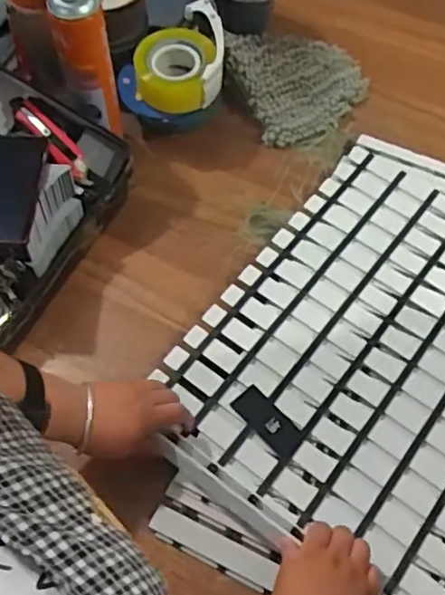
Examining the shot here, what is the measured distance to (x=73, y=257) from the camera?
844 millimetres

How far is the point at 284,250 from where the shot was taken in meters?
0.837

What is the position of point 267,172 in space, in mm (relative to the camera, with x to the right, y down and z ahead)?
(70, -196, 963)

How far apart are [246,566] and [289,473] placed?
0.364ft

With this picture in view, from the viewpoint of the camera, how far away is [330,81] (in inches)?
40.66

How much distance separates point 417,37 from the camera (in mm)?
1149

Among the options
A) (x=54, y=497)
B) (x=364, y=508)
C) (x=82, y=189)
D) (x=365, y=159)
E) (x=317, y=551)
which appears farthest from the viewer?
(x=365, y=159)

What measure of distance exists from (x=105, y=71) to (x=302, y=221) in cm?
34.9

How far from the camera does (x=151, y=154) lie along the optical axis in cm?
98.3

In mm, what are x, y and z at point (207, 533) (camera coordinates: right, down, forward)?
(-17, 265, 668)

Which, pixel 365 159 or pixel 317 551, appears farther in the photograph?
pixel 365 159

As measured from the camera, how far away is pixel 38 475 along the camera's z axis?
31.0 cm

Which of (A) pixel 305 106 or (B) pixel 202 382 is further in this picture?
(A) pixel 305 106

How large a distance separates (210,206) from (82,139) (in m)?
0.207

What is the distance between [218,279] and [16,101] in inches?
14.84

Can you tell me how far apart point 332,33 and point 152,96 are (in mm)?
393

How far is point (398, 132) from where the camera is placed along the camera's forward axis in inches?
39.91

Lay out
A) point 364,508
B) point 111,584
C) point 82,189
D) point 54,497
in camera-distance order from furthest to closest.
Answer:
1. point 82,189
2. point 364,508
3. point 54,497
4. point 111,584

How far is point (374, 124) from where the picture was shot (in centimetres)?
102.3

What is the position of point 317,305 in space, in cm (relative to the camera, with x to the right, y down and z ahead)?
(12.5, 1.1, 80.4)

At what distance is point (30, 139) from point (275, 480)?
1.814 feet

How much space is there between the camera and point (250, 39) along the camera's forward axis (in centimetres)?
104.4

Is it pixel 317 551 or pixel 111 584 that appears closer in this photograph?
pixel 111 584
